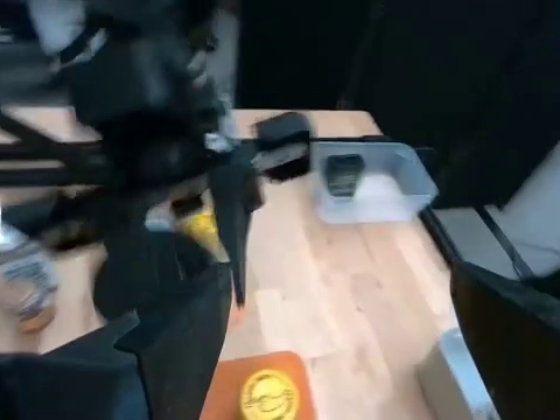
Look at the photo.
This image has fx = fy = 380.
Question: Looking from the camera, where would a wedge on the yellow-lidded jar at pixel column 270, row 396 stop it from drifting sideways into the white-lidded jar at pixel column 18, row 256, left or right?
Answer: left

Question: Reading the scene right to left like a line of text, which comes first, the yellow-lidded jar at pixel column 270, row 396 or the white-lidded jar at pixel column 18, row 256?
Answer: the yellow-lidded jar

